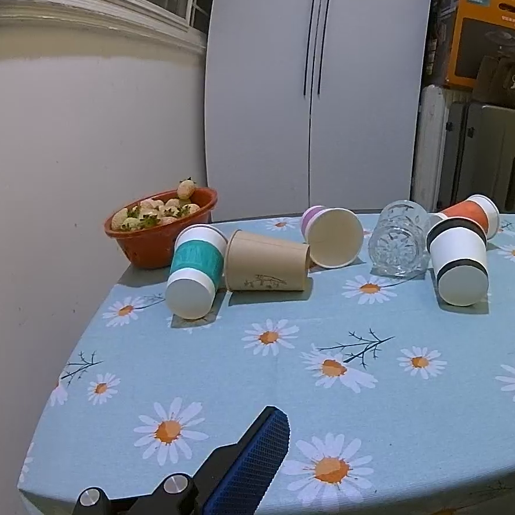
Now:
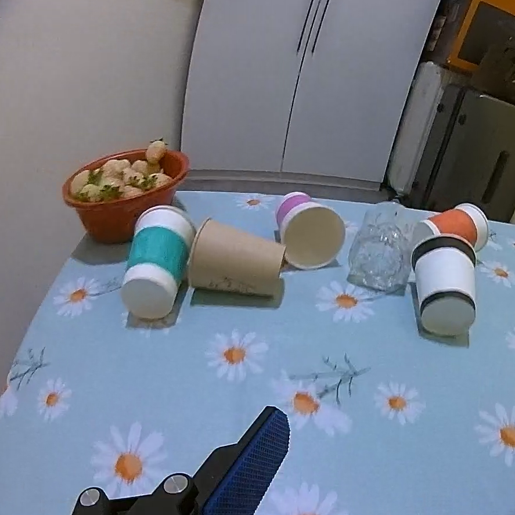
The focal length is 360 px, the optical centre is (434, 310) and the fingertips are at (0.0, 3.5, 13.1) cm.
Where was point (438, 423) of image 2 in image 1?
[460, 376]
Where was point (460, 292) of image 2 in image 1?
[469, 260]
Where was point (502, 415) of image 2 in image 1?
out of view
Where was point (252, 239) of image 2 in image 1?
[279, 241]
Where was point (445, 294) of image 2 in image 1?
[456, 263]
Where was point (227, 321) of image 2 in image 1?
[262, 313]
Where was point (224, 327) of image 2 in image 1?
[259, 318]
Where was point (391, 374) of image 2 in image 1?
[413, 340]
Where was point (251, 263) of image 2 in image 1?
[279, 260]
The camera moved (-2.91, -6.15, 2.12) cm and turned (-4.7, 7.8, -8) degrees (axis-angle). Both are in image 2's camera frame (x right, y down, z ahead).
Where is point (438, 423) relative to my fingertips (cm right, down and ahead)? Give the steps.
In image 1: (460, 376)
Lens distortion: small
With the camera's turn undone = (460, 376) rotated by (4.7, -7.8, 8) degrees = (404, 345)
Parallax in y = 345 − 423 = -78 px
Pixels from centre = 345 − 310 = 35 px
Depth = (focal length × move down − pixels from centre × move ahead) / parallax = (360 × (-6.15) − 35 × 2.12) / (-78) = (-2214 − 74.2) / (-78) = -2288.2 / (-78) = 29.3 cm
Right of the camera ≈ 0.3 cm
Down from the camera ≈ 9.5 cm
From the fingertips = (right, down, depth) − fingertips = (0.3, 9.5, 29.3) − (0.0, 3.5, 13.1) = (0.3, 6.0, 16.2) cm
If I closed now, would that point be between the fingertips? no
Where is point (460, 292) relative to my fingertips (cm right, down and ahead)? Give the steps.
In image 1: (469, 260)
Lens distortion: small
With the camera's turn undone = (469, 260) rotated by (4.7, -7.8, 8) degrees = (429, 232)
Parallax in y = 232 − 292 = -60 px
Pixels from centre = 232 − 310 = -78 px
Depth = (focal length × move down − pixels from centre × move ahead) / parallax = (360 × (-6.15) − (-78) × 2.12) / (-60) = (-2214 − (-165.36)) / (-60) = -2048.64 / (-60) = 34.1 cm
Right of the camera = (x − centre x) × depth / focal length = (460 − 434) × 34.1 / 360 = 2.5 cm
Down from the camera = (y − centre y) × depth / focal length = (292 − 310) × 34.1 / 360 = -1.7 cm
From the fingertips = (right, down, depth) − fingertips = (2.5, -1.7, 34.1) − (0.0, 3.5, 13.1) = (2.5, -5.2, 21.0) cm
If I closed now, would that point be between the fingertips? no
